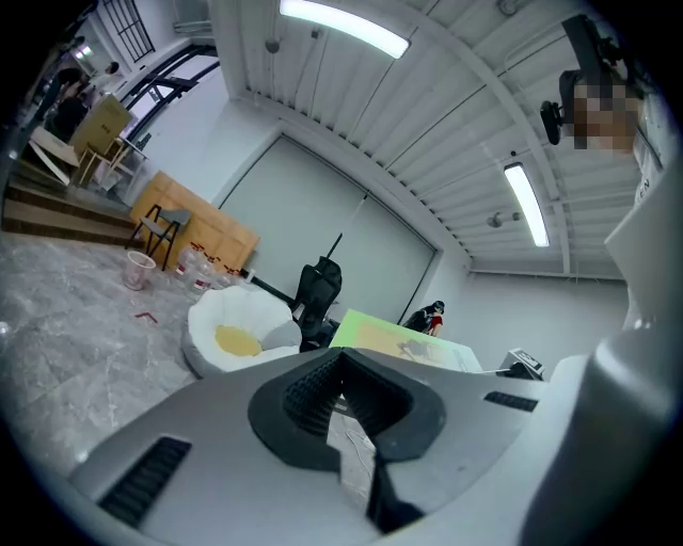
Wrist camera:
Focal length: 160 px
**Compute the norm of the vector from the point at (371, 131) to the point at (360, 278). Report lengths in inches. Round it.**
Approximately 87 in

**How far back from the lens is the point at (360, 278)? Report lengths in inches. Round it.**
Approximately 101 in

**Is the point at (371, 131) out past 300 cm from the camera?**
No

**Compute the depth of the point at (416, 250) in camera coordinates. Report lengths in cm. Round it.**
Approximately 288 cm

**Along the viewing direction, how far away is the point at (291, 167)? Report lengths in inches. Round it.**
Approximately 88 in

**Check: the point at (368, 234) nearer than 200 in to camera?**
Yes

